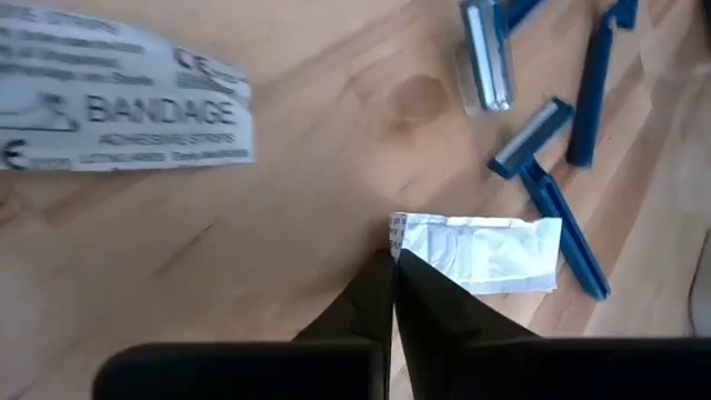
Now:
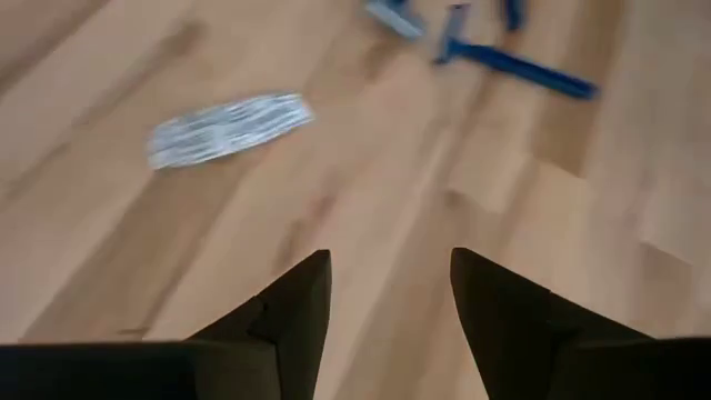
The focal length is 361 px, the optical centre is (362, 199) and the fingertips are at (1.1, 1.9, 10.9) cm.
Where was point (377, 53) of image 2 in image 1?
[419, 90]
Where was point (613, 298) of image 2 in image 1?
out of view
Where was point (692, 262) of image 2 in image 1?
out of view
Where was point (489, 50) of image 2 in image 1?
[553, 183]
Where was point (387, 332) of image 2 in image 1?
out of view
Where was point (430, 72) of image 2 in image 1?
[478, 178]
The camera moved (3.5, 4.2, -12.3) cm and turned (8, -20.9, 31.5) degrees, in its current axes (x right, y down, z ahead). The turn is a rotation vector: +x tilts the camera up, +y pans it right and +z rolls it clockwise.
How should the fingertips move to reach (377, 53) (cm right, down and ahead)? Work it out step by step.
Same point in image 1: (419, 90)
Lens distortion: small
Corrected for the turn = (419, 90) rotated by (-8, 20.9, -31.5) degrees = (497, 82)
Disparity in x = 497 − 377 = 120 px
Pixels from centre = 497 − 362 = 135 px
Depth = (focal length × move right − pixels from centre × move ahead) ÷ disparity = (361 × 3.5 − 135 × (-12.3)) ÷ 120 = (1263.5 − (-1660.5)) ÷ 120 = 2924 ÷ 120 = 24.4 cm
Right of the camera = (x − centre x) × depth ÷ focal length = (377 − 362) × 24.4 ÷ 361 = 1.0 cm
Down from the camera = (y − centre y) × depth ÷ focal length = (53 − 199) × 24.4 ÷ 361 = -9.9 cm
From the fingertips = (right, down, depth) − fingertips = (1.0, -9.9, 24.4) − (1.1, 1.9, 10.9) = (-0.1, -11.8, 13.5) cm
Between the fingers? no
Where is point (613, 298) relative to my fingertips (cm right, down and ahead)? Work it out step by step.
Same point in image 1: out of view, so can't triangulate
Estimated depth ≈ 20.4 cm
Right of the camera ≈ 14.4 cm
Down from the camera ≈ 5.7 cm
From the fingertips = (right, down, depth) − fingertips = (14.4, 5.7, 20.4) − (1.1, 1.9, 10.9) = (13.3, 3.8, 9.5) cm
Between the fingers? no
